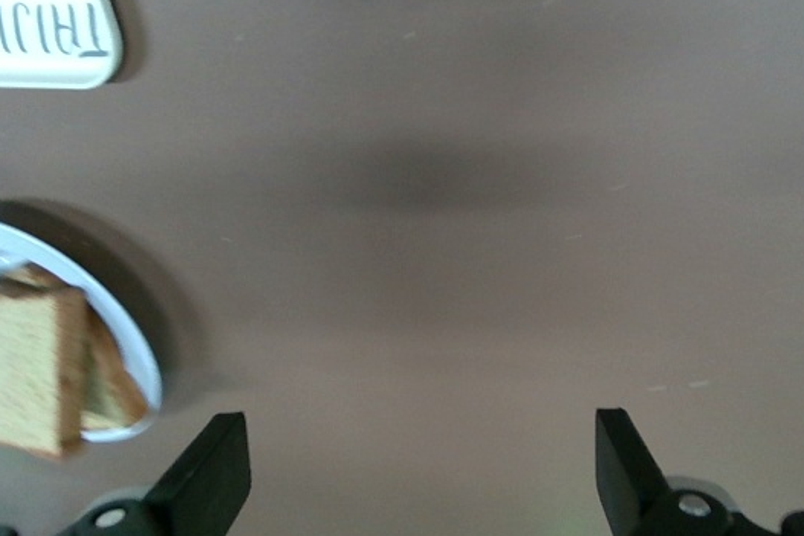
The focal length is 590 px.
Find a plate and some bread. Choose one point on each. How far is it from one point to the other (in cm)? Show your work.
Plate: pixel (3, 248), depth ≈ 40.9 cm
Bread: pixel (29, 332), depth ≈ 40.4 cm
Gap in the image plane ≈ 6.2 cm
Depth gap = 40.9 - 40.4 = 0.5 cm
Straight-line distance = √(gap in the image plane² + depth gap²) = √(6.2² + 0.5²) = 6.2 cm
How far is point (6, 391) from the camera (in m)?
0.410
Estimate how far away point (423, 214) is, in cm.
35.4
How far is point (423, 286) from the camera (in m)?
0.381
